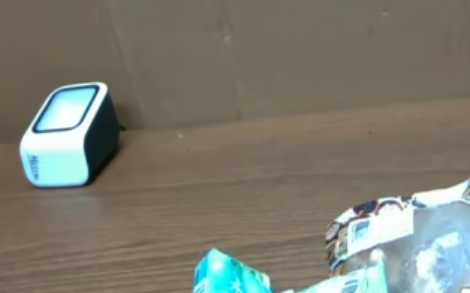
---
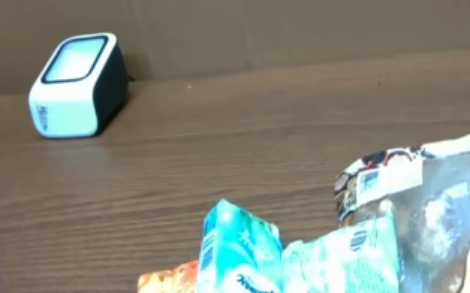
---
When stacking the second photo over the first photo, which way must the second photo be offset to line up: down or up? down
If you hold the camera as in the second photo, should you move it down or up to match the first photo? up
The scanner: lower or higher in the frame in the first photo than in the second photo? lower
